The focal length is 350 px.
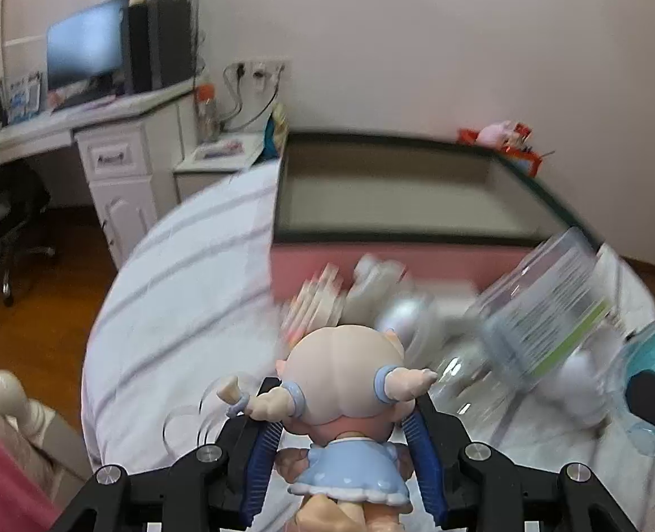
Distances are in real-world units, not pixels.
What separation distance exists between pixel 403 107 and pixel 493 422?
1.42 meters

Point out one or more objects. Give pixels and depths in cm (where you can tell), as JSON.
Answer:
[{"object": "doll", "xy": [347, 405], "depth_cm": 9.1}, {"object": "striped bedspread", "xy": [177, 286], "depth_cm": 25.0}, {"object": "white desk", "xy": [64, 123], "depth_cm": 88.0}, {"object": "clear lidded container", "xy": [544, 310]}, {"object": "open pink box", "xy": [408, 258]}, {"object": "dark monitor", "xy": [87, 56], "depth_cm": 105.0}]

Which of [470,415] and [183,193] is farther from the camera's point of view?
[183,193]

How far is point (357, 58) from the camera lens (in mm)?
1234

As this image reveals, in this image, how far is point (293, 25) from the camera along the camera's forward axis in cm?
116.3

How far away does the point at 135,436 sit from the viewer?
0.15m

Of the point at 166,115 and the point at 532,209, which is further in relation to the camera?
the point at 166,115

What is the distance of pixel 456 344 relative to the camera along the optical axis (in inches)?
8.65

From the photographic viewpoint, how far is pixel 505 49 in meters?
1.12

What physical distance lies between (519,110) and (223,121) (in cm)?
131.1

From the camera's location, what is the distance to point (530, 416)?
172mm

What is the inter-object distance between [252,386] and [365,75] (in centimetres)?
140.1

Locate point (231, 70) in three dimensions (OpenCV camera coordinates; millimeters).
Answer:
(-408, -838, 1277)

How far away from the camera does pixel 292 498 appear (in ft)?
0.45

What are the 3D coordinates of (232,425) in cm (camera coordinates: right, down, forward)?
(-2.7, 4.4, 8.8)

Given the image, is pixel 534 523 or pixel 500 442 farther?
pixel 500 442

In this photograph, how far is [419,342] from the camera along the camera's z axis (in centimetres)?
18.3

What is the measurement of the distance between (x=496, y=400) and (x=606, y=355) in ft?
0.26
